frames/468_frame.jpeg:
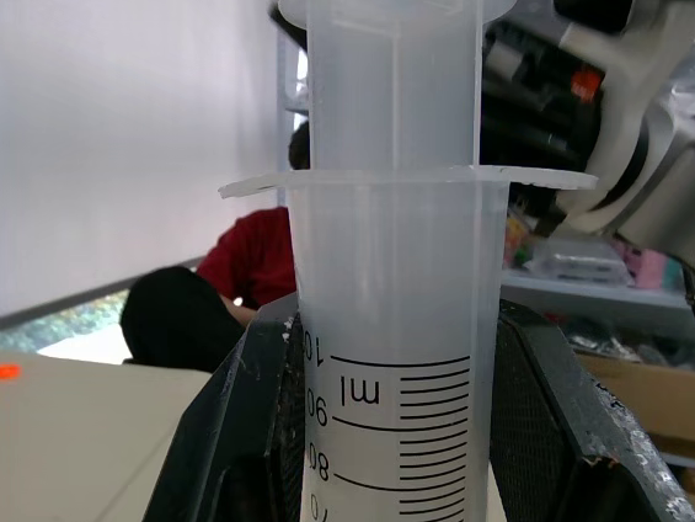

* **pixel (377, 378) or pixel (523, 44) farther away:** Pixel (523, 44).
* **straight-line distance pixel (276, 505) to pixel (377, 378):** 0.025 m.
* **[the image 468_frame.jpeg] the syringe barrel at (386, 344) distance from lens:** 0.077 m.
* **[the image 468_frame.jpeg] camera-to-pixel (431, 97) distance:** 0.077 m.
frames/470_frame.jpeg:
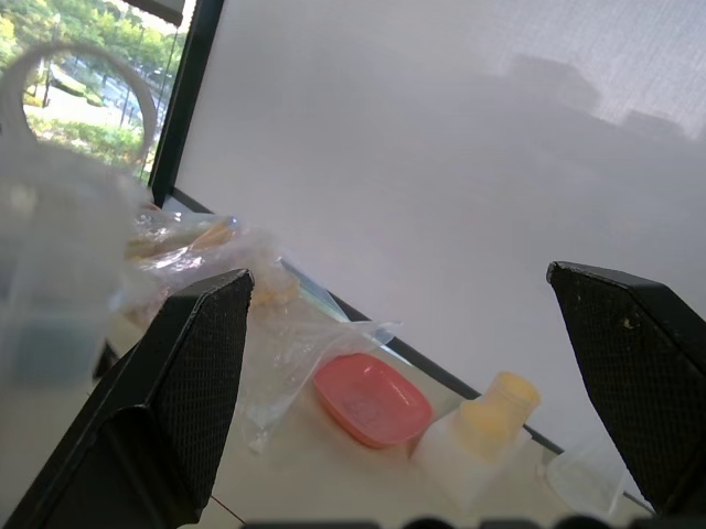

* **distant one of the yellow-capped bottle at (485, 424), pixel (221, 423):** The yellow-capped bottle at (485, 424).
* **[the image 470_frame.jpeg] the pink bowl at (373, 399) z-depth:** 0.524 m.
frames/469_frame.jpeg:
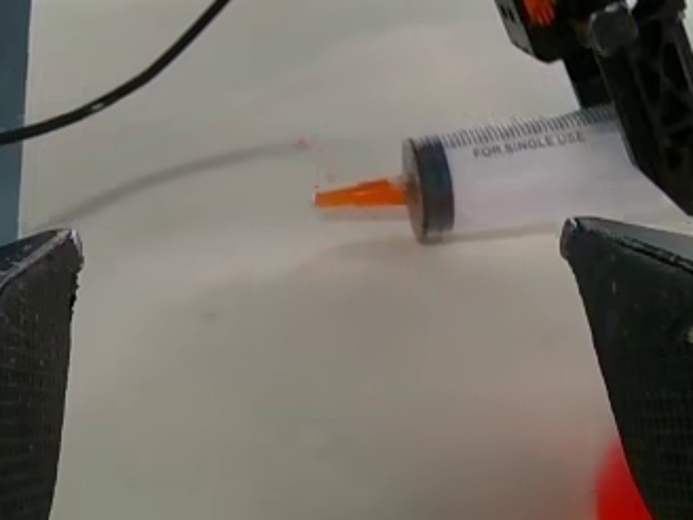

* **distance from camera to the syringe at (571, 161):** 0.282 m.
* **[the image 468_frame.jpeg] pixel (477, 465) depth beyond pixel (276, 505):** 0.024 m.
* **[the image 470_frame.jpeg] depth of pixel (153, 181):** 0.946 m.
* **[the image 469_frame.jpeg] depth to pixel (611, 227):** 0.102 m.
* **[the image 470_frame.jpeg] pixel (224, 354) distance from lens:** 0.082 m.
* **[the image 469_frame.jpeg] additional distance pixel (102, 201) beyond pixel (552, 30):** 0.046 m.
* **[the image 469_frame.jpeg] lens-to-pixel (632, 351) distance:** 0.091 m.
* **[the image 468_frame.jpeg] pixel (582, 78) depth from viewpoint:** 0.164 m.
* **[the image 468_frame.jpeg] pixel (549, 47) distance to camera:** 0.161 m.
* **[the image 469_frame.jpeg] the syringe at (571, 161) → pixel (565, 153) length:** 0.003 m.
